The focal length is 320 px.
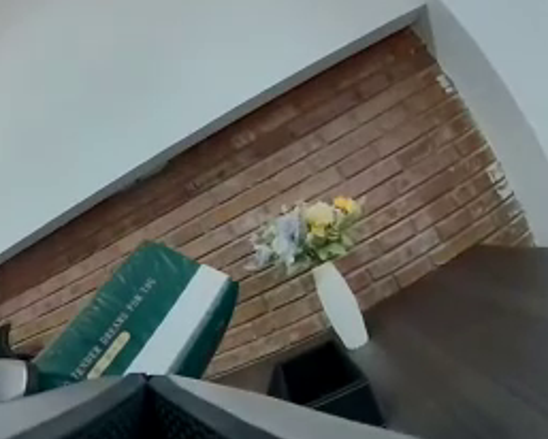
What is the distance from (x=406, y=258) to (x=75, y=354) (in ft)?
3.159

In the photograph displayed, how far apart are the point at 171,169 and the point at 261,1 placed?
575 mm

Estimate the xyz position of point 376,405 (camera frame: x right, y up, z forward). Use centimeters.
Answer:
(15.7, -25.4, 43.9)

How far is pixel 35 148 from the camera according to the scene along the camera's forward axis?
824mm

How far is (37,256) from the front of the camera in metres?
0.930

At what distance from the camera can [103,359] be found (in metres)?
0.137

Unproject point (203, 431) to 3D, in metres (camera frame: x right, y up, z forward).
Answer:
(-0.015, -0.055, 0.074)

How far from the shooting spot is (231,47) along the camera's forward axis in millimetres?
857

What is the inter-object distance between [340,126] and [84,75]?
80.5 centimetres

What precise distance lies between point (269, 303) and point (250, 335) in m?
0.111

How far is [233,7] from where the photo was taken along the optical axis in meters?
0.864

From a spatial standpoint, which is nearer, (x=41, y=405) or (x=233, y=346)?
(x=41, y=405)

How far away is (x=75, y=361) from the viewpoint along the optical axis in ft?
0.435

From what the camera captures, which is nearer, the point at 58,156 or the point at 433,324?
the point at 433,324

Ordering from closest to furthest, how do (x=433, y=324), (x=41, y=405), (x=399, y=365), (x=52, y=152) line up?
(x=41, y=405) < (x=399, y=365) < (x=433, y=324) < (x=52, y=152)

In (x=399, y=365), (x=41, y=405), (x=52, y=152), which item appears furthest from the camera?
(x=52, y=152)

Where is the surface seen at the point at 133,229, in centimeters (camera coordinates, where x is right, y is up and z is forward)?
(-43.7, -3.1, 95.0)

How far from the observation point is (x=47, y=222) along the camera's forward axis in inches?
32.03

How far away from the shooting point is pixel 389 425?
17.72 inches

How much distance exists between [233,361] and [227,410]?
0.935 meters

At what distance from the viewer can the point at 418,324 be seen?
719mm

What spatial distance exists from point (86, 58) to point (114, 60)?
108 mm
